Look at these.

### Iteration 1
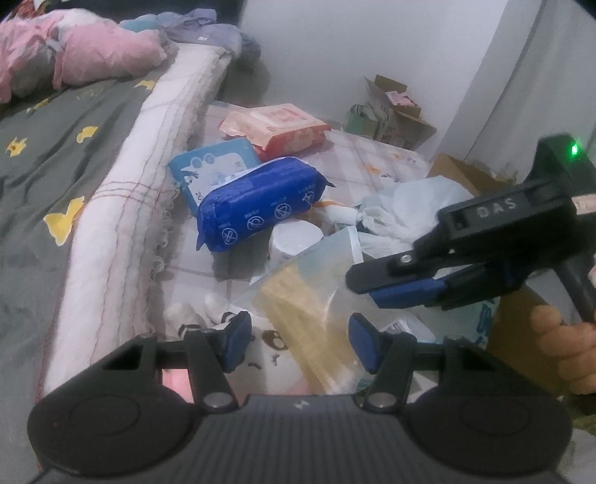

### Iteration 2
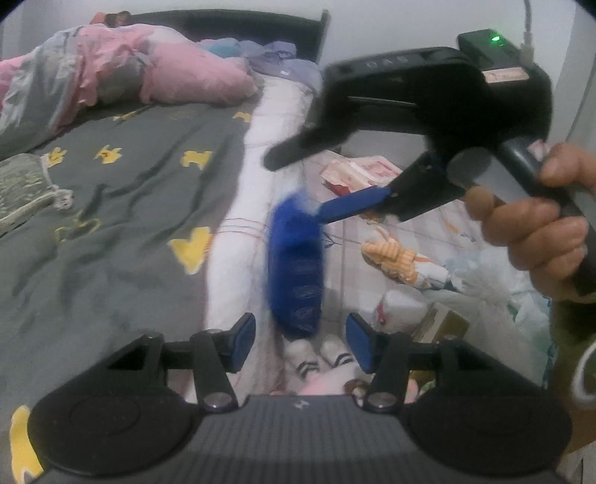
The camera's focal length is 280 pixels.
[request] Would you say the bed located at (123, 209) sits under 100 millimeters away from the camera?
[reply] nope
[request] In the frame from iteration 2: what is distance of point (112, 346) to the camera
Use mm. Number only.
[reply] 160
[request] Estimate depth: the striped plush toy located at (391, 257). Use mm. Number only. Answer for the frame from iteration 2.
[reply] 361
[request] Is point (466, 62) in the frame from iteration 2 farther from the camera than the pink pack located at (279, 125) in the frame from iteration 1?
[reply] nope
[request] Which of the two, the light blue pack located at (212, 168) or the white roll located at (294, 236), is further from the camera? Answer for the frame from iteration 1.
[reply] light blue pack
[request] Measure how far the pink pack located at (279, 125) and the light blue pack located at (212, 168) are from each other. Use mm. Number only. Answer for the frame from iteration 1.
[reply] 173
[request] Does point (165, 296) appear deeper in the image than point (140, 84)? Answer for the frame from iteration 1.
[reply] nope
